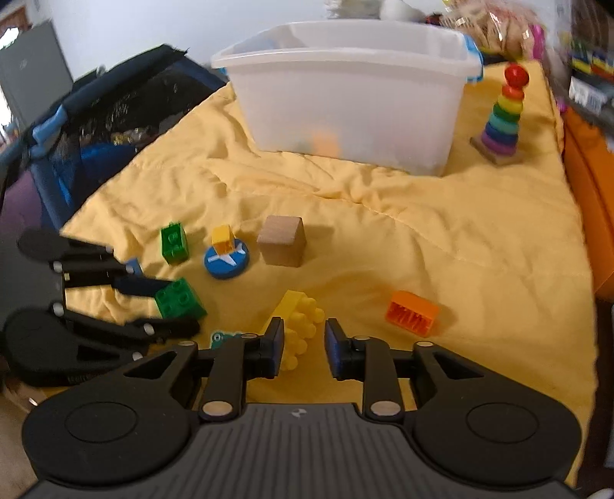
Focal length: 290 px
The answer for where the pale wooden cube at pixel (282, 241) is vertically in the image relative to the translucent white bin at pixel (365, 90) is down.
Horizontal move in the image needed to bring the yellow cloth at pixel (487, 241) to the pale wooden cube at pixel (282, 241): left.
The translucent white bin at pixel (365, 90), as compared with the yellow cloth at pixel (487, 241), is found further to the left in the image.
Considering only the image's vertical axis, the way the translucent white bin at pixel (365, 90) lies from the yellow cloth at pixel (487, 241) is up.
